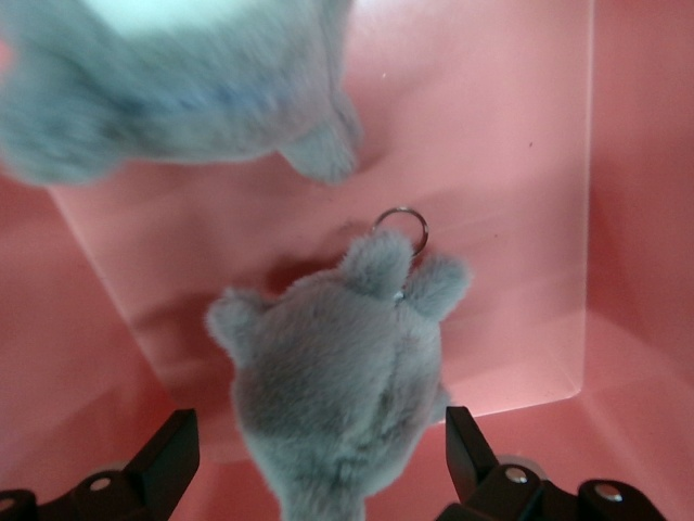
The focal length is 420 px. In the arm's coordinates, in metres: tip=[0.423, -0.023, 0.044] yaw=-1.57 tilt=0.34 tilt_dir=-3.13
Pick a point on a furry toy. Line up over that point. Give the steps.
Furry toy: at (338, 393)
Going straight down, the gripper lands at: (321, 415)
Gap right in the image ≈ 0.007 m
Gap up in the image ≈ 0.027 m
Image right, in the arm's axes = (cos(yaw), sin(yaw)) = (cos(-1.57), sin(-1.57)) = (0.001, -1.000)
Image up, in the arm's axes = (-sin(yaw), cos(yaw)) = (1.000, 0.001)
Move = gap right * image right + gap up * image up = 0.007 * (0.001, -1.000) + 0.027 * (1.000, 0.001) = (0.027, -0.007) m
New position = tip + move = (0.423, -0.023) + (0.027, -0.007) = (0.450, -0.030) m
Distance to move = sqrt(0.027^2 + (-0.007)^2) = 0.028 m
Lined up to begin with (within 0.02 m)? 0.028 >= 0.02, so no
